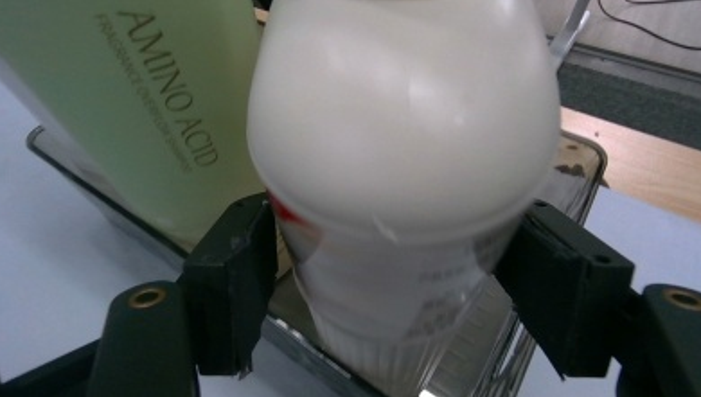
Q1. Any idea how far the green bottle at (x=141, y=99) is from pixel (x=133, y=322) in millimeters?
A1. 77 mm

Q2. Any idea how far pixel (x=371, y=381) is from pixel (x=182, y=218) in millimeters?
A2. 97 mm

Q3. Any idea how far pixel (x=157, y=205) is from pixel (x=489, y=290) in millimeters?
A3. 180 mm

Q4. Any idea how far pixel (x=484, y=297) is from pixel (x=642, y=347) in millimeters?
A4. 166 mm

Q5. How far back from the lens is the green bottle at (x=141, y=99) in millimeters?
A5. 114 mm

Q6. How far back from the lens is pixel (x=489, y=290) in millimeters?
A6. 226 mm

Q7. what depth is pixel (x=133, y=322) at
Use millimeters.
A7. 60 mm

